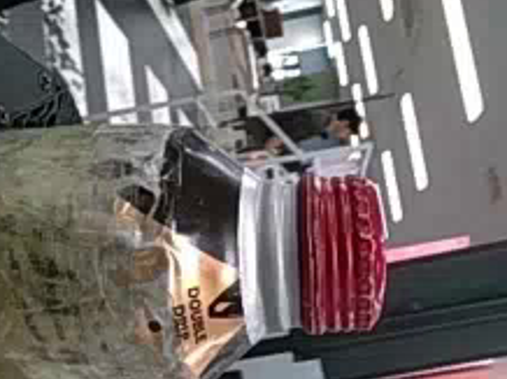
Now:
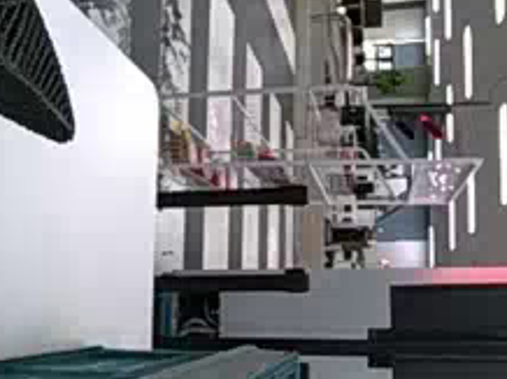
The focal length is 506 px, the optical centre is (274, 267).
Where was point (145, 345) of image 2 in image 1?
hidden
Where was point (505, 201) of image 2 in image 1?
[421, 186]
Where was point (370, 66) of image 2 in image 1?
[278, 75]
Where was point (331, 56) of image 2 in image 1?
[237, 70]
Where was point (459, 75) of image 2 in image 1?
[361, 73]
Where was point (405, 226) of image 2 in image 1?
hidden
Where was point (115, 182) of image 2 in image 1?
out of view
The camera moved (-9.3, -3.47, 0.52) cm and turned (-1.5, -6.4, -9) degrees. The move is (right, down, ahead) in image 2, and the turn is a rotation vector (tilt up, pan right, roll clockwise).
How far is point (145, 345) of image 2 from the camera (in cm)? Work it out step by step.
Same point in image 1: hidden, so can't triangulate
Depth ≈ 74.4 cm
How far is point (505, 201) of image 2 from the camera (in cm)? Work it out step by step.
Same point in image 1: (421, 186)
Lens distortion: small
Corrected for the turn = (421, 186) rotated by (1.5, 6.4, 9) degrees = (498, 198)
Shift in x = 498 - 505 = -7 px, too small to triangulate
Depth ≈ 567.4 cm
